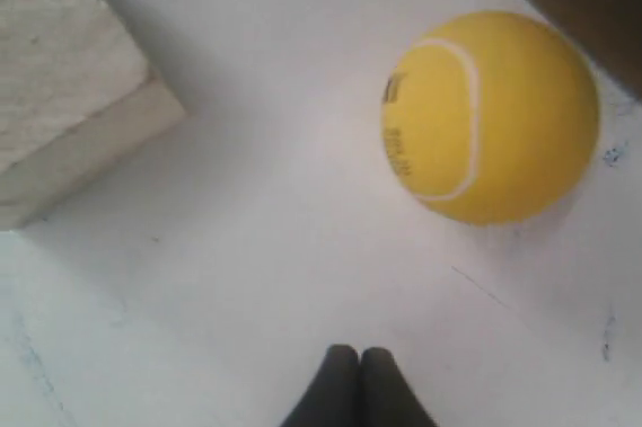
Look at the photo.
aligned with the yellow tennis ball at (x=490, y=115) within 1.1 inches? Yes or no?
No.
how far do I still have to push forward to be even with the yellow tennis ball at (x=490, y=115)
1.1 inches.
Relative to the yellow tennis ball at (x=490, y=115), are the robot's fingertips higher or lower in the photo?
Lower.
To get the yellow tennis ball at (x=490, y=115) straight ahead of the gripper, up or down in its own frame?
Up.
